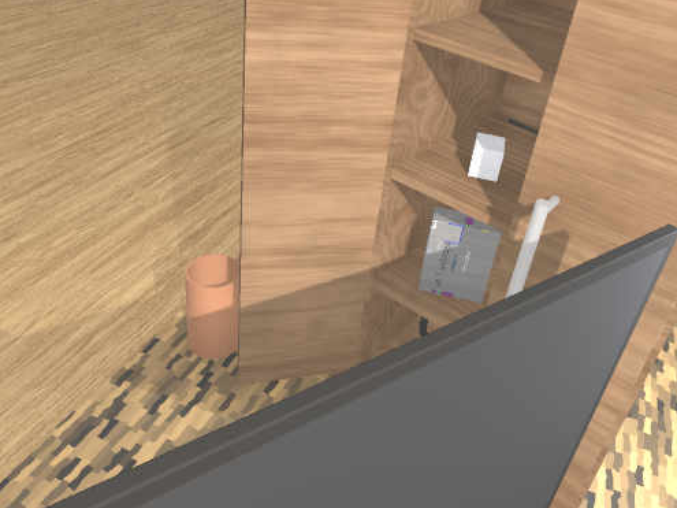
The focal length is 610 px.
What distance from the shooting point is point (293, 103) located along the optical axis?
1.772 feet

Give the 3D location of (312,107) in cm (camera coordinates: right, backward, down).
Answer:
(-2.4, -54.6, -13.2)

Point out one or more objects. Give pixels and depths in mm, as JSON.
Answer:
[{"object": "block", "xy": [487, 156], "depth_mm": 588}, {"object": "box", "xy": [458, 255], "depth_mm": 639}, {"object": "mug", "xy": [212, 306], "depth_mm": 721}]

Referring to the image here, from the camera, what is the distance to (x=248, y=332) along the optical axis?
0.693 metres

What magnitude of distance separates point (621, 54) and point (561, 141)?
0.079 meters

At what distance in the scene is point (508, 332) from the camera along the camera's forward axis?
289mm

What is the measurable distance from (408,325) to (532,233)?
38.9 centimetres

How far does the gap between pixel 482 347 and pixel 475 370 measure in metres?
0.015

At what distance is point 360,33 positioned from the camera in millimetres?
514

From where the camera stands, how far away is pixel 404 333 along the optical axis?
824mm

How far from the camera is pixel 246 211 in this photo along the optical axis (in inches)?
23.53

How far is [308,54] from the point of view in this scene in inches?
20.30

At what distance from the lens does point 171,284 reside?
2.301 m

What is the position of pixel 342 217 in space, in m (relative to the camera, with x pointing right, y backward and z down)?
(0.004, -0.627, -0.038)
